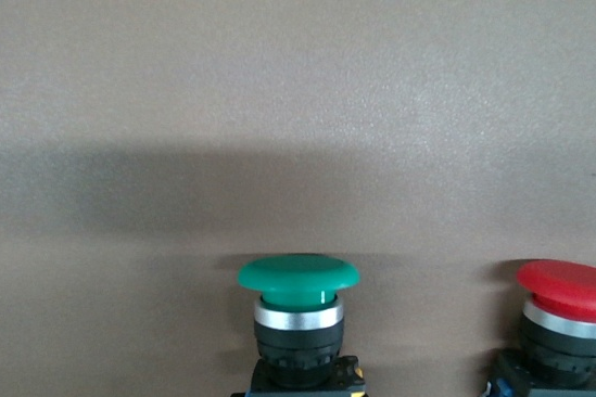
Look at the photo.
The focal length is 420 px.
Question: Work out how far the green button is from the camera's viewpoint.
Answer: approximately 4.9 in

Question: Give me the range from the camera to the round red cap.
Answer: approximately 5.3 in

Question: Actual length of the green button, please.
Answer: approximately 1.5 in

